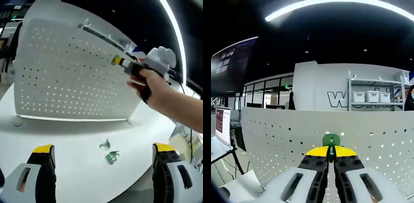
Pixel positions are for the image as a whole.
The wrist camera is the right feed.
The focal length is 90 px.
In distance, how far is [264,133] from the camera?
7.95 inches

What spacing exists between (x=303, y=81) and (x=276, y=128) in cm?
262.8

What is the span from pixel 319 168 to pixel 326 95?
2.606 meters

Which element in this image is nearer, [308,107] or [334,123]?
[334,123]

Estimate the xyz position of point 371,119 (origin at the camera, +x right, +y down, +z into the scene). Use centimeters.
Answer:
(9.5, 3.0, 12.4)

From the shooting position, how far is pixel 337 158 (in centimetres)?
7.0

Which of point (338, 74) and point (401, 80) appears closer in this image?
point (401, 80)

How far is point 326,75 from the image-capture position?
2.664m

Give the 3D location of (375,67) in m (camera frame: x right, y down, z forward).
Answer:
(1.951, -1.139, 2.229)

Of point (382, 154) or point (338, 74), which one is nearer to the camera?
point (382, 154)

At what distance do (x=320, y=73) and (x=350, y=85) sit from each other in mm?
1154

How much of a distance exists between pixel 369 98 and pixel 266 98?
4237 millimetres

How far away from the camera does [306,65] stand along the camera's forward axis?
2773 mm

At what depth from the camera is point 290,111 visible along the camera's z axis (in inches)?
6.91

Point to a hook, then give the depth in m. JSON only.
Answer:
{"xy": [331, 140], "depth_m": 0.117}

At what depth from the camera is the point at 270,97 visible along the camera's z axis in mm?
3959

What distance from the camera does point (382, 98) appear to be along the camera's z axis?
163.0 centimetres

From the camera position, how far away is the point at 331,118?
0.147 m
